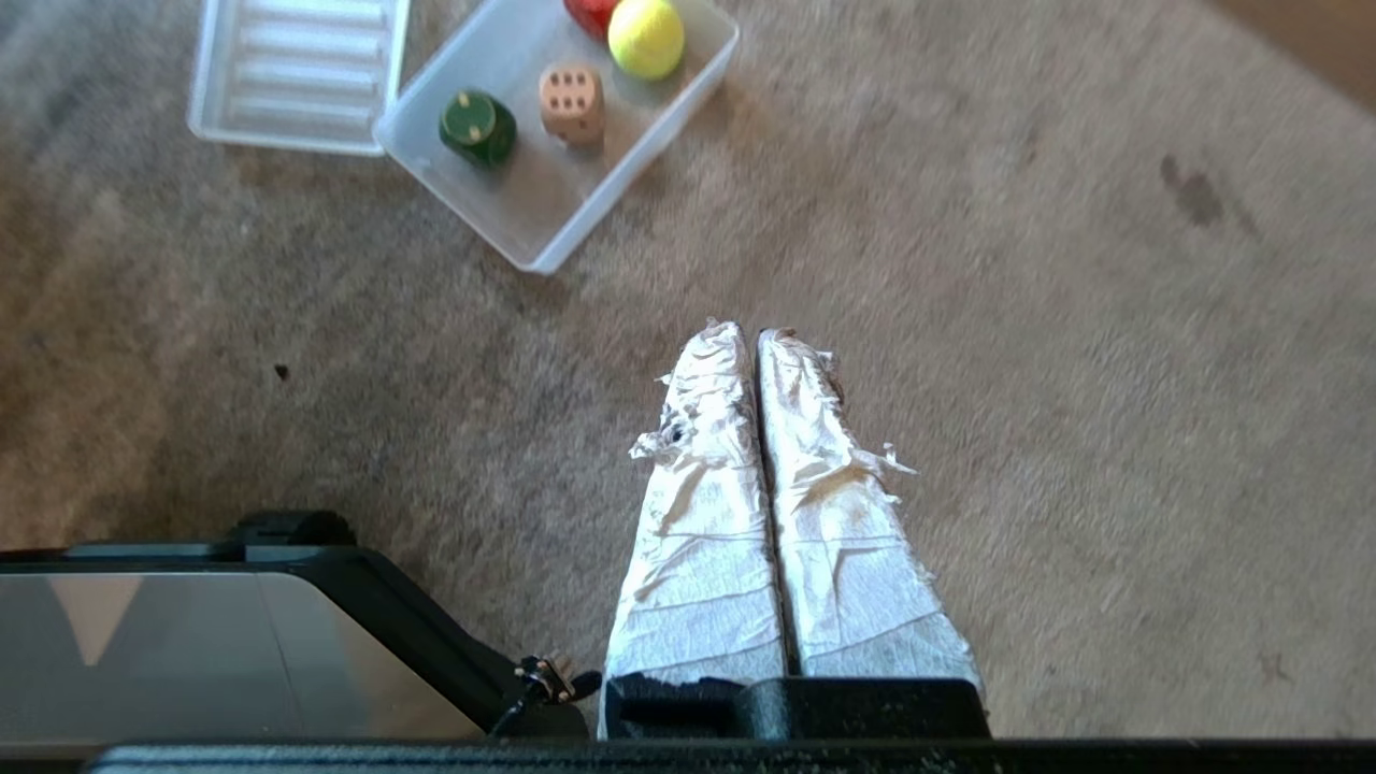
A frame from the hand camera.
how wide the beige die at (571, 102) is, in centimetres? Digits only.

5.4

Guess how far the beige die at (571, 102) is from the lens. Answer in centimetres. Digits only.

59.5

